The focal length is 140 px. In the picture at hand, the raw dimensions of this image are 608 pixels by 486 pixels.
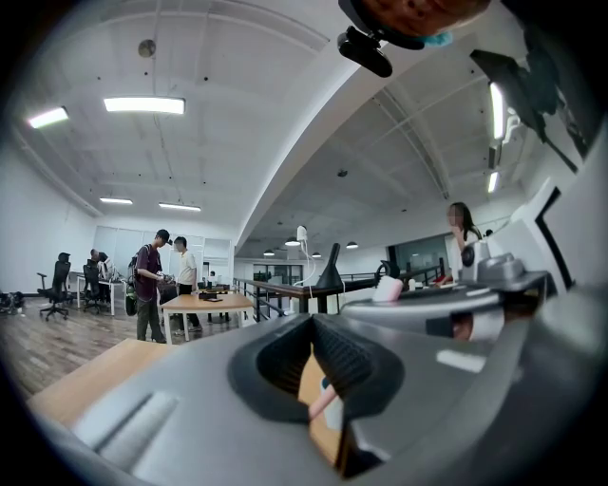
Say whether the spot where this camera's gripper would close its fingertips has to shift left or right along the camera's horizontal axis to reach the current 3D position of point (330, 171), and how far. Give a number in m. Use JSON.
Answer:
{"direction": "right", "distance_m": 0.528}

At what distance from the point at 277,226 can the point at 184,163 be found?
166.32 inches

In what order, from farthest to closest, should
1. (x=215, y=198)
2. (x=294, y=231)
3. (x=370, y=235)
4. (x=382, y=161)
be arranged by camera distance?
(x=294, y=231)
(x=370, y=235)
(x=215, y=198)
(x=382, y=161)

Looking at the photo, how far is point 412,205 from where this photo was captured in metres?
4.768

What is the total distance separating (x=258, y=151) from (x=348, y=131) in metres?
1.875

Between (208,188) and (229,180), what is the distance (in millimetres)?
839

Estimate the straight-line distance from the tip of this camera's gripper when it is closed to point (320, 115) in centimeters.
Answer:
118.7

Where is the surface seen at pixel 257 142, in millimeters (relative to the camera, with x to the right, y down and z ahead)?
(-1024, -2054, 2483)

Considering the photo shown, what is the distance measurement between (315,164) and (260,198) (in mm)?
1866

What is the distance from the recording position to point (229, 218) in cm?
489.4

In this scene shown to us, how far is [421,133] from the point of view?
1.820m

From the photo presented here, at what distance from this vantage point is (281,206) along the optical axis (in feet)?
15.764

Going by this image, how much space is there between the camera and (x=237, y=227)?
502.1 cm

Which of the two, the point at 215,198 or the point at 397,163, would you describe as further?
the point at 215,198

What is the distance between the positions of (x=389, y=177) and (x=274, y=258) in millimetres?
5282

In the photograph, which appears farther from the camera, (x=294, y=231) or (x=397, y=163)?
(x=294, y=231)

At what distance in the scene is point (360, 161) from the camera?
2975 millimetres

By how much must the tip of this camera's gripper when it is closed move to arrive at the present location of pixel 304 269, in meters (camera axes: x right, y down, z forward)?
(-0.167, 1.006, 5.751)

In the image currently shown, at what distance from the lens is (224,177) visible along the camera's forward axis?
11.106 feet

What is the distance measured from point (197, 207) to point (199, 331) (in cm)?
309.4

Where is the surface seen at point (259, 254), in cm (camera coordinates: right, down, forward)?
(-219.0, 51.4, 628.1)

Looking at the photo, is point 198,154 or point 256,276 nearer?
point 198,154

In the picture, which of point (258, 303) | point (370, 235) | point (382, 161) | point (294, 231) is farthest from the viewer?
point (294, 231)

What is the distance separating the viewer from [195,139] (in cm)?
207.1

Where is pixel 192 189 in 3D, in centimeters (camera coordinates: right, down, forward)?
(-356.9, -167.4, 356.6)

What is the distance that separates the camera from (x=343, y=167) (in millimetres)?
3178

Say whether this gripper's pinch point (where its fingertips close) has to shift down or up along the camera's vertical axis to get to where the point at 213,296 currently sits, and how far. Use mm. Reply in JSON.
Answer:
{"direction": "down", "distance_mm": 675}
